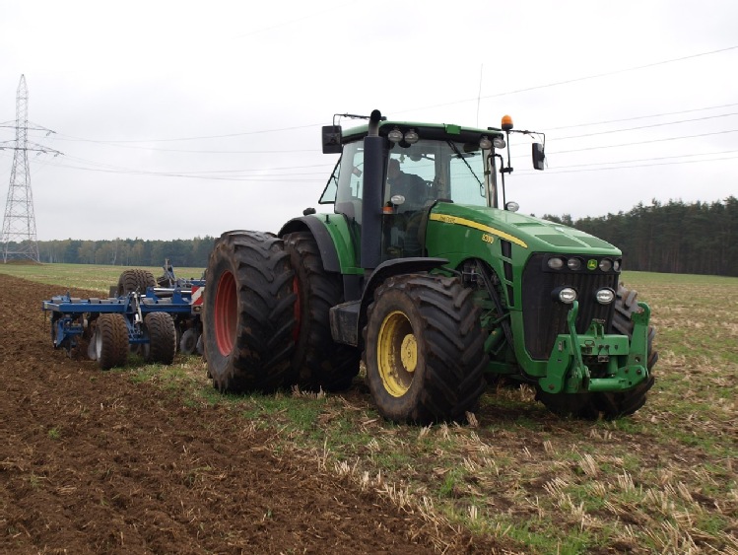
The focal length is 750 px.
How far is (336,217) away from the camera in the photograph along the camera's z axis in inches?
314

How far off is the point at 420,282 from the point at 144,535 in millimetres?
3018

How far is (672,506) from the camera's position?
4.11 meters

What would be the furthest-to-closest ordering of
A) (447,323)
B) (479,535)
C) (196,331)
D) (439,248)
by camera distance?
1. (196,331)
2. (439,248)
3. (447,323)
4. (479,535)

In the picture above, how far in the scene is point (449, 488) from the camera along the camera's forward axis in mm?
4535

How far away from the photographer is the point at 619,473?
4859mm

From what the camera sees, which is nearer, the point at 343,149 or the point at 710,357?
the point at 343,149

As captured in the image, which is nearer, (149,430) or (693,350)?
(149,430)

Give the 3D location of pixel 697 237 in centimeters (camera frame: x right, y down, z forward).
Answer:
(3106, -382, 7075)

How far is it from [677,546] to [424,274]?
315cm

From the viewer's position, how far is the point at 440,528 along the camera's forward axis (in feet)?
12.8

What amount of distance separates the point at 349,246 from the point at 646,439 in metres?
3.35

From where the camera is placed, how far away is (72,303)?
10359 mm

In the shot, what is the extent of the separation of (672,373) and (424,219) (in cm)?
443

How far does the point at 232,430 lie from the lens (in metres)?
6.12

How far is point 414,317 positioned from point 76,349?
6.38 m

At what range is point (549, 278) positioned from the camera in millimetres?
6059

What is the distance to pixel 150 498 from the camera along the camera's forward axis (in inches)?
171

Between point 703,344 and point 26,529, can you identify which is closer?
point 26,529

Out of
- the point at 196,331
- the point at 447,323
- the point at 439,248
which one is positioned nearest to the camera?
the point at 447,323

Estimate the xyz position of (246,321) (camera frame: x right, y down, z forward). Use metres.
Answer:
(-1.20, 0.44, 7.34)

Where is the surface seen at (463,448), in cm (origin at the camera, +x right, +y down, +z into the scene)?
(68, 123, 539)

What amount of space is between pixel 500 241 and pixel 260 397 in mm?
2963
